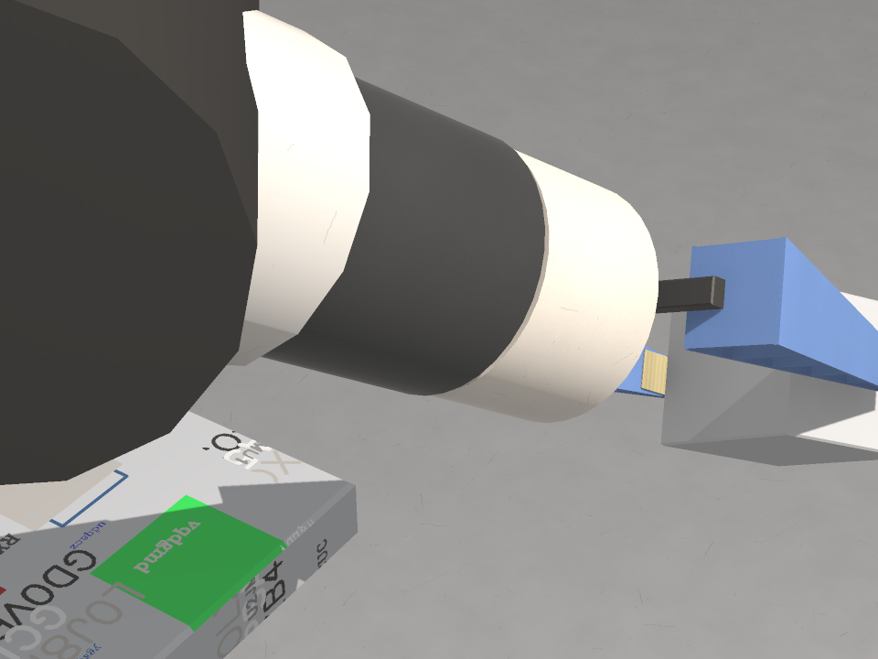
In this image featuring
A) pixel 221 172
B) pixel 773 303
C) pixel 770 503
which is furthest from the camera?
pixel 770 503

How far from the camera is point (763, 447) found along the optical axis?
0.568 metres

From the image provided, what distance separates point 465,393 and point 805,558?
1435mm

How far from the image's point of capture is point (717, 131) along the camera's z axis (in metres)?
2.608

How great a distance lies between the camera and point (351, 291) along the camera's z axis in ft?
1.288

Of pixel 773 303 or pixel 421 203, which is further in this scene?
pixel 773 303

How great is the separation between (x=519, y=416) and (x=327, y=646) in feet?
4.168

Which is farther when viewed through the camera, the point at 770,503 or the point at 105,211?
the point at 770,503

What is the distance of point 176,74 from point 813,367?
26.8 cm

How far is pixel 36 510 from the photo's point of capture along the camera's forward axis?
652 millimetres

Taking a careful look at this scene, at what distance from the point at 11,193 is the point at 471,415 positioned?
1.726m

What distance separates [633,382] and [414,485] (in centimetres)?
134.4

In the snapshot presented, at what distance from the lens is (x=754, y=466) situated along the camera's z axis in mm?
1941

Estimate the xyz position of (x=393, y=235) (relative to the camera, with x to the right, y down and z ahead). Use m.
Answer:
(-0.011, -0.022, 0.394)

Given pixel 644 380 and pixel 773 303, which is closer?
pixel 773 303

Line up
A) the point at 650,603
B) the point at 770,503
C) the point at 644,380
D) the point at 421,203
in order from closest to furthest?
the point at 421,203, the point at 644,380, the point at 650,603, the point at 770,503

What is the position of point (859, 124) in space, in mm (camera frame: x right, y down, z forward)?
(654, -320, 2626)

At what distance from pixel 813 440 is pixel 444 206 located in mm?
191

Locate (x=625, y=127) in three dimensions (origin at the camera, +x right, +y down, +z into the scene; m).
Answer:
(0.289, -0.313, 2.619)

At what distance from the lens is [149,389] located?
0.331m

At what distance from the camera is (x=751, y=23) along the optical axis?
9.621ft

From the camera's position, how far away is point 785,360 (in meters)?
0.492

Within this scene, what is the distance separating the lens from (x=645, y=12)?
9.751ft
